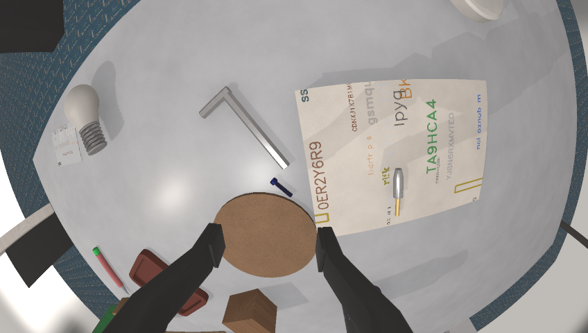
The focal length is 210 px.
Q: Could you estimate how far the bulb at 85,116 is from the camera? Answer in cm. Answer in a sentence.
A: Measured from the camera, the bulb at 85,116 is 12.8 centimeters away.
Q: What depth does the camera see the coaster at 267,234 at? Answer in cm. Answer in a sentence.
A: The coaster at 267,234 has a depth from the camera of 19.0 centimeters.
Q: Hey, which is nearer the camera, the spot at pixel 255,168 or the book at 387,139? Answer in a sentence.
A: Of the spot at pixel 255,168 and the book at 387,139, the shallower in depth is the book at 387,139.
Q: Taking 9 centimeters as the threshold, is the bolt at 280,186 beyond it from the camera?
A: yes
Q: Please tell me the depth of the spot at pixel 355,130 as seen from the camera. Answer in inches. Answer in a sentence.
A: The distance from the camera to the spot at pixel 355,130 is 5.5 inches.
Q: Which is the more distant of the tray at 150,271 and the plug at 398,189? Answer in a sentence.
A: Between the tray at 150,271 and the plug at 398,189, the one lying at greater depth is the tray.
